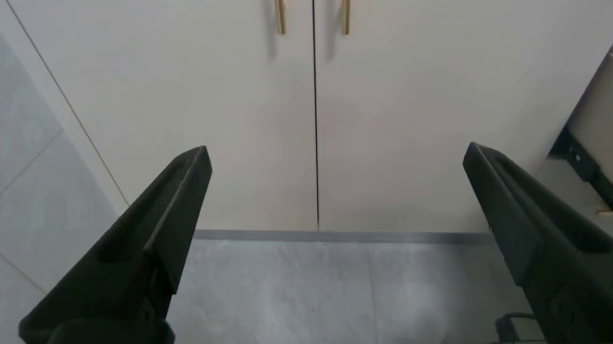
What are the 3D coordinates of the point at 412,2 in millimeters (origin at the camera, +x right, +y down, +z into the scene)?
(139, -221, 437)

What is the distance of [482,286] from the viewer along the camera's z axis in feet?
2.666

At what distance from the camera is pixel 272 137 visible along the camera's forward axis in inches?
24.09

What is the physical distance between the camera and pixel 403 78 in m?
0.516

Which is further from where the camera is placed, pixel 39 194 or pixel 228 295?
pixel 228 295

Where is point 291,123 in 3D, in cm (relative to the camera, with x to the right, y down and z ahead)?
(-2.5, -8.3, 58.7)

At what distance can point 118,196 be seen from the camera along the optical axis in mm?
739

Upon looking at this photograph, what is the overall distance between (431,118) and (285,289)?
1.709 feet

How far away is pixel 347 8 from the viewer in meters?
0.433

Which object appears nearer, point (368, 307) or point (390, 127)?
point (390, 127)

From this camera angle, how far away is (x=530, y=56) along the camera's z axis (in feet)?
1.578

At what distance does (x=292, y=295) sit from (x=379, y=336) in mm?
216

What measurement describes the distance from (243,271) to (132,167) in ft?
1.206

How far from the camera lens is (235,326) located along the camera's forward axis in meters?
0.766

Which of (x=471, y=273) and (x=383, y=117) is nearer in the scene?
(x=383, y=117)

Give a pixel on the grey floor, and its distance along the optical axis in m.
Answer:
[326,288], 0.824 m

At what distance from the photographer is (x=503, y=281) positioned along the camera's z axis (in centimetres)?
81.9

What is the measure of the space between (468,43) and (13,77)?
0.667m
